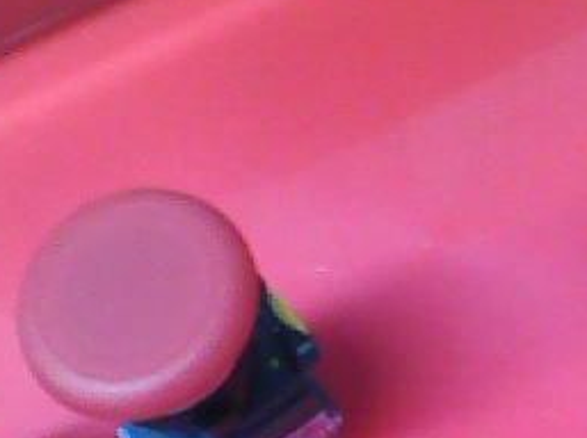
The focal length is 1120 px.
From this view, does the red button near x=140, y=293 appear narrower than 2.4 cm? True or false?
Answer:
false
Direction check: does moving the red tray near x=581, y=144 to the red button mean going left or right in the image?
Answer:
left
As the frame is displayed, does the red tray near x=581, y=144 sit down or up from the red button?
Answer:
up
